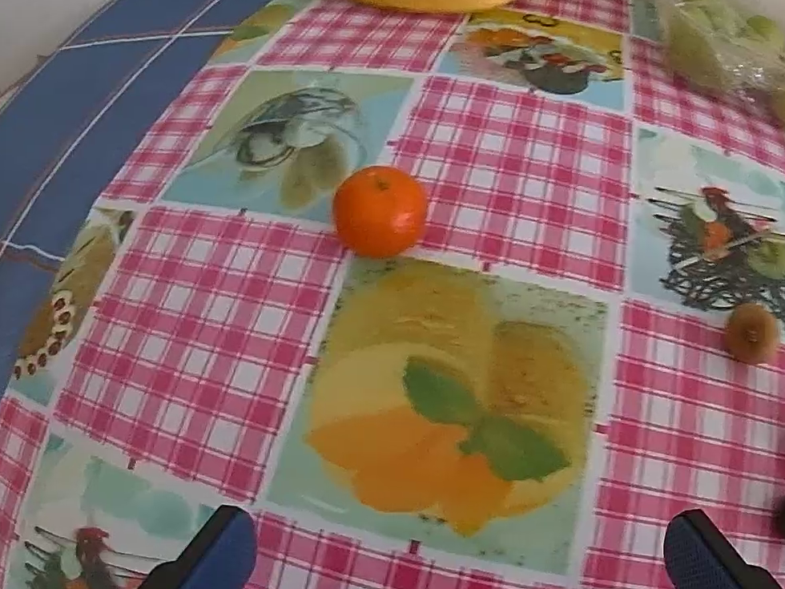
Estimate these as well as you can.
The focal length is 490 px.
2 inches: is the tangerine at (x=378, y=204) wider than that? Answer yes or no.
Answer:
no
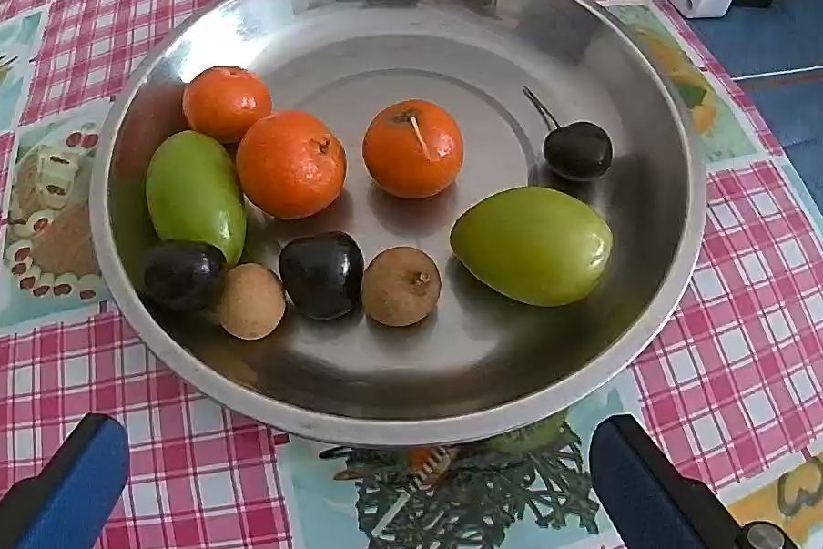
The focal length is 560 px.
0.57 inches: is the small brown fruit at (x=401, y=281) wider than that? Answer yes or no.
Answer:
yes
